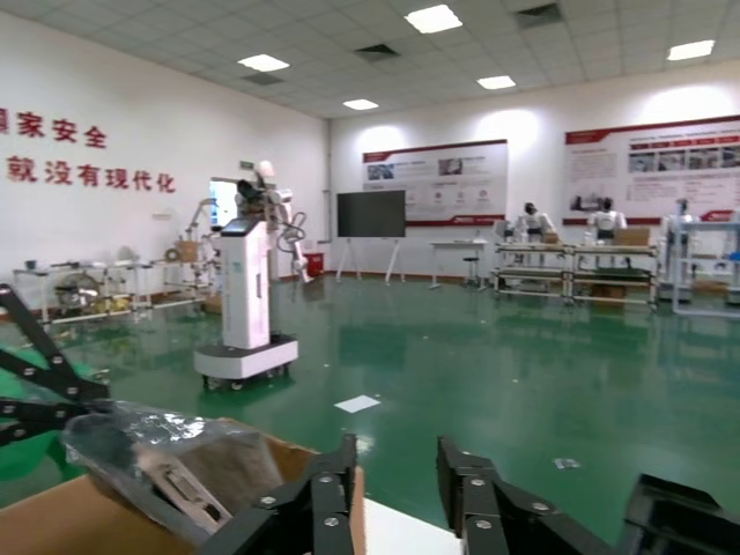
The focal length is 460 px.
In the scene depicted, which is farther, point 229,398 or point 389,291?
point 389,291

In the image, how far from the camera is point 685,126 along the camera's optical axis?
5.87m

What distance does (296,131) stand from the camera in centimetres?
779.6

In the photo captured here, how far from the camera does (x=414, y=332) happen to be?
4.61m

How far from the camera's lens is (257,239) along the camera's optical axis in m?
3.18

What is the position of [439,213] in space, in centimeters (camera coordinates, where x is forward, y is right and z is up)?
(739.7, 109.9, 109.5)

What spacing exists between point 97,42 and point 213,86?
1.57 meters

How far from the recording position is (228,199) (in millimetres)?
6710

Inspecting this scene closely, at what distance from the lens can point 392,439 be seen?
2.42m

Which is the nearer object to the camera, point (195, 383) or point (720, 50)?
point (195, 383)

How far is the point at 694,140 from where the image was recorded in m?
5.82

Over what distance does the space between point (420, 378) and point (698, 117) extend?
539.6cm

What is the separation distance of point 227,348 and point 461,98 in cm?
571.2

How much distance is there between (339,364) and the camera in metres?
3.65

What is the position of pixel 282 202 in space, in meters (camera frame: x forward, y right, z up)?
(3.298, -0.652, 0.564)

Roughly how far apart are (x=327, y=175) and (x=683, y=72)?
18.191ft

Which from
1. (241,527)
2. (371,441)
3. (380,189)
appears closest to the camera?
(241,527)
